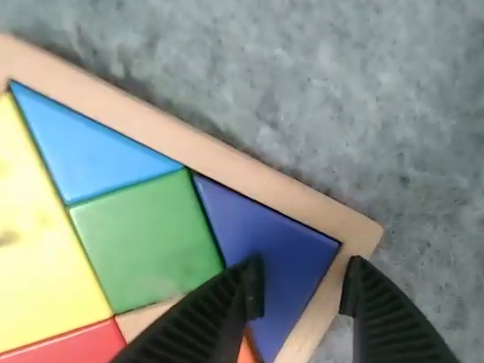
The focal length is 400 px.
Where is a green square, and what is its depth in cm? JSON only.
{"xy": [146, 236], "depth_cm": 11.5}
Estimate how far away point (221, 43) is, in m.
0.113
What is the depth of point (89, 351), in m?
0.122
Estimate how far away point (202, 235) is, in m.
0.117
